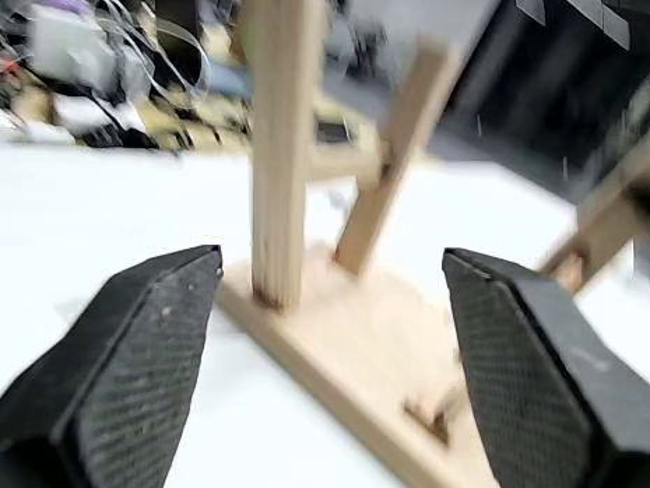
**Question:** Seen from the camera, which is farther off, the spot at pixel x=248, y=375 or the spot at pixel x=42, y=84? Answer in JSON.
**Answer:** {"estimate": "spot at pixel x=42, y=84"}

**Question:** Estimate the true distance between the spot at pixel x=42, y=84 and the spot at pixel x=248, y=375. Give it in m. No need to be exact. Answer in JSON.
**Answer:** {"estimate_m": 0.48}

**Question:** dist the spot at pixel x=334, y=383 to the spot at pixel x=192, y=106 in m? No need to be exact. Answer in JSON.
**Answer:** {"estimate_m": 0.58}

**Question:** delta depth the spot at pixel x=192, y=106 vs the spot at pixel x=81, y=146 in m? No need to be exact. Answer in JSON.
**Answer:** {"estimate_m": 0.25}

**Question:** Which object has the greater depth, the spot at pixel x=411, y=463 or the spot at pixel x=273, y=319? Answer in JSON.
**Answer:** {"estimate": "spot at pixel x=273, y=319"}

